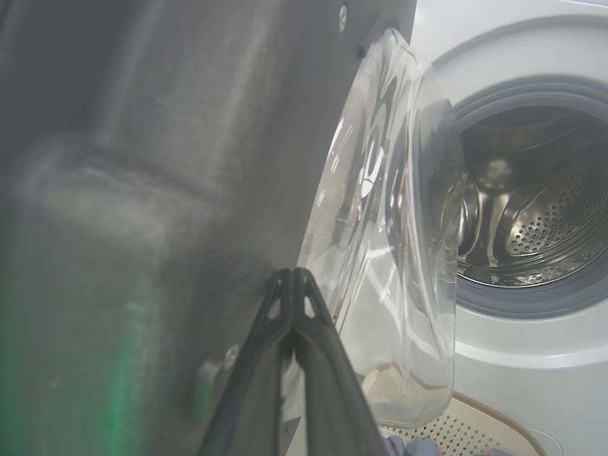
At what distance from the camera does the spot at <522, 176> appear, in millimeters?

692 millimeters

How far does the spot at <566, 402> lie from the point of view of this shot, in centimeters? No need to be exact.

46 centimeters

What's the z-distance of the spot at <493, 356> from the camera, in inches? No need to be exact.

19 inches

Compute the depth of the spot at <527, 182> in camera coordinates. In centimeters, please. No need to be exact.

69 centimeters

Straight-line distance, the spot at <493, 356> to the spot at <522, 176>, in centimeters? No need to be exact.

42 centimeters

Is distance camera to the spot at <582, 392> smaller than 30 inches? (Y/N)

Y

